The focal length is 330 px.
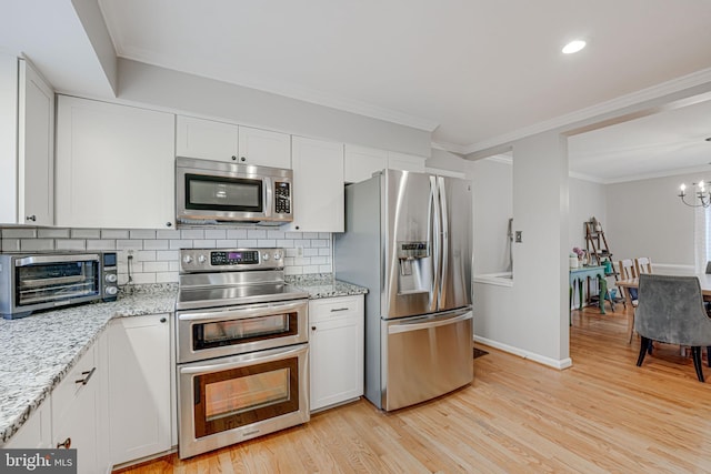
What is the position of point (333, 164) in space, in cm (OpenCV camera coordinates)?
(-18, -62, 284)

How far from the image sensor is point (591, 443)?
82.2 inches

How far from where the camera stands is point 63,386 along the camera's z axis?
1157 mm

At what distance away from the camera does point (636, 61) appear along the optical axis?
2.24 meters

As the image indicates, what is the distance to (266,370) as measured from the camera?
2146mm

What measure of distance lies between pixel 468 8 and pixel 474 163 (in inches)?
114

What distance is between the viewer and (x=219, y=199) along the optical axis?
7.62ft

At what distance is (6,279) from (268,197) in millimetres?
1443

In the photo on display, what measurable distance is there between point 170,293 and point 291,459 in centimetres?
137

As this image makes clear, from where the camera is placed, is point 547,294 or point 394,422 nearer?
point 394,422

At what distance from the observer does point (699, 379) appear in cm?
294

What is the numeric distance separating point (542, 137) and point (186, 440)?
391 cm

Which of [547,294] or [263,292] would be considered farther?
[547,294]

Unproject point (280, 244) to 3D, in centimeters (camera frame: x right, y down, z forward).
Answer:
(-65, 7, 289)

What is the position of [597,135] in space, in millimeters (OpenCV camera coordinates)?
(2900, -1213, 3996)

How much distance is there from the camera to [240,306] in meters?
2.05

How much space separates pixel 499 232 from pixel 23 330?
4.86 m

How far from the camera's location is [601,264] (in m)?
6.27

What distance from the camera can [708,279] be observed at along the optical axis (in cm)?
397

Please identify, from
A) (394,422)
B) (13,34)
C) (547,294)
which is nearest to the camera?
(13,34)

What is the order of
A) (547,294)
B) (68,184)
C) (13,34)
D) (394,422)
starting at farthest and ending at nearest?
1. (547,294)
2. (394,422)
3. (68,184)
4. (13,34)

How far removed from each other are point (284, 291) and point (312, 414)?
950 millimetres

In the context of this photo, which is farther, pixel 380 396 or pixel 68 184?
pixel 380 396
